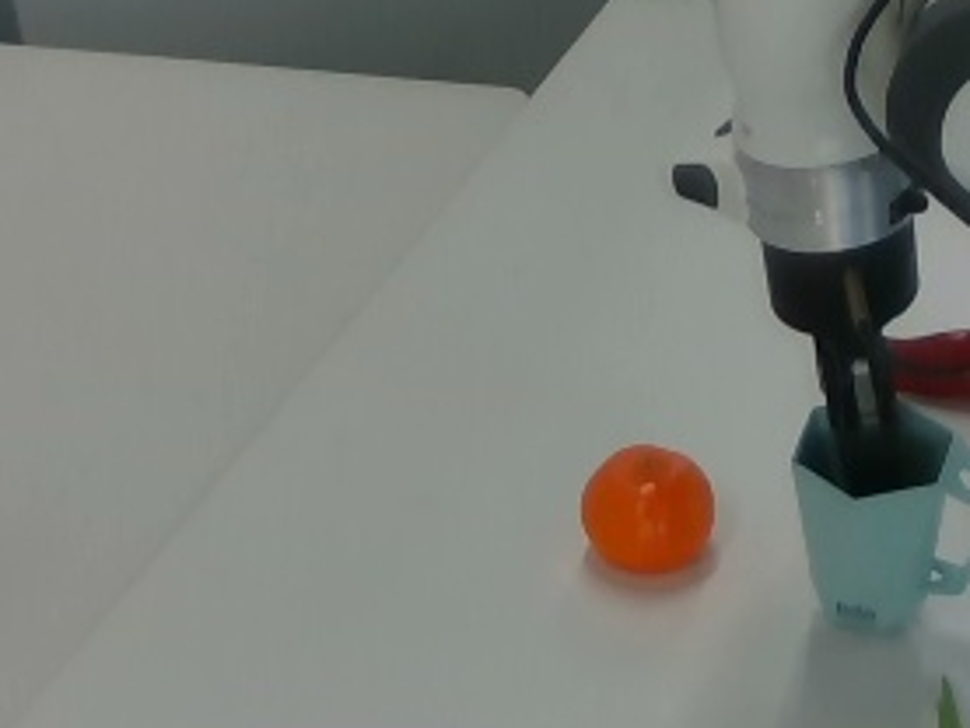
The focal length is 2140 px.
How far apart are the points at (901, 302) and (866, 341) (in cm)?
2.5
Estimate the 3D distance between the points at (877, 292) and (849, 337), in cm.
2.7
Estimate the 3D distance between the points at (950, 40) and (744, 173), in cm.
16.9
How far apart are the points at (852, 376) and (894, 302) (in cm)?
4.3
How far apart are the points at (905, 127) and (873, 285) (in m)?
0.148
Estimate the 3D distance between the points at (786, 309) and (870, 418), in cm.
6.7
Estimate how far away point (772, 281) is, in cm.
105.0
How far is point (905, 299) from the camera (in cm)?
104.1
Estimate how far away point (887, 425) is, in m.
1.049
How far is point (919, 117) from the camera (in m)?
0.871
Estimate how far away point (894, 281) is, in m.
1.030
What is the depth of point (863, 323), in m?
1.038
